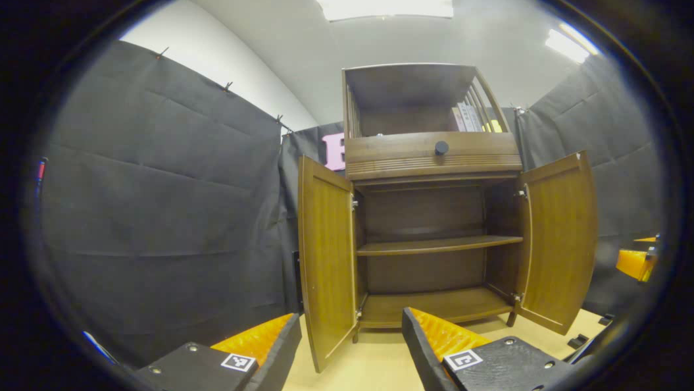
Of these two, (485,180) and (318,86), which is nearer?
(485,180)

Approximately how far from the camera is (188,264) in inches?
32.76

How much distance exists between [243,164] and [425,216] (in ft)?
4.351

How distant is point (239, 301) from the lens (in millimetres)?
1056

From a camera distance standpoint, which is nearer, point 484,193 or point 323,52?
point 484,193

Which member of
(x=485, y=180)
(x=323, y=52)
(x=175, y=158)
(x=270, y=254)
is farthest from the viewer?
(x=323, y=52)

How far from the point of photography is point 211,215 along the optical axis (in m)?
1.080

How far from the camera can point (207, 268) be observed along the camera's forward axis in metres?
0.942

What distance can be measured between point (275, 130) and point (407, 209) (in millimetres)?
1657

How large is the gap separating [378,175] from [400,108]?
762 mm

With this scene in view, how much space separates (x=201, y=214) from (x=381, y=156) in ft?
3.419

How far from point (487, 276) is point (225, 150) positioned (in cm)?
185.5

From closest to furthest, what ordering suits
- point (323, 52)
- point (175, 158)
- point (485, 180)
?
point (485, 180) < point (175, 158) < point (323, 52)

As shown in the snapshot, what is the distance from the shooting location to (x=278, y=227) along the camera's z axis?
1678 mm

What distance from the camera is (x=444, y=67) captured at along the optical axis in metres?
0.814

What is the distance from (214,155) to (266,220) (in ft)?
2.283

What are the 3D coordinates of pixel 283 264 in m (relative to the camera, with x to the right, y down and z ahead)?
(-0.517, 0.641, 1.579)

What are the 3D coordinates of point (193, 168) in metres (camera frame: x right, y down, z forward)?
(-0.916, -0.200, 1.006)

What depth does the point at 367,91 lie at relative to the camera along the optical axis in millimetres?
1110

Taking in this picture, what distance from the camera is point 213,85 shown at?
3.910ft

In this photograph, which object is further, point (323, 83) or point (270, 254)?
point (323, 83)

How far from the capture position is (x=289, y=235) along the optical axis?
5.532ft

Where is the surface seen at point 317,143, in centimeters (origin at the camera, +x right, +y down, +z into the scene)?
(-29.5, -59.9, 204.2)
